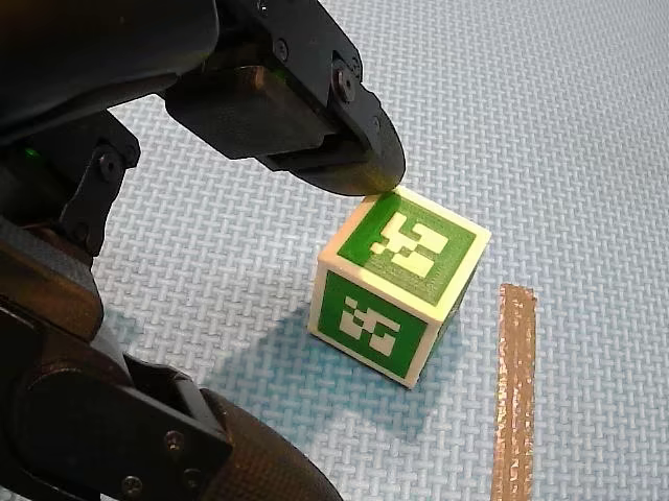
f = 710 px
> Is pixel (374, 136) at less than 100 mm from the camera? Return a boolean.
false
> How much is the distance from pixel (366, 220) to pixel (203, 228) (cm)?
around 6 cm
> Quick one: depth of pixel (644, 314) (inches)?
around 8 in
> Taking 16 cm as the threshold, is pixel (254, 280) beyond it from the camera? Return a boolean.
true
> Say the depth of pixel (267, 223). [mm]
around 216 mm
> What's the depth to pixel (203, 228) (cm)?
around 21 cm
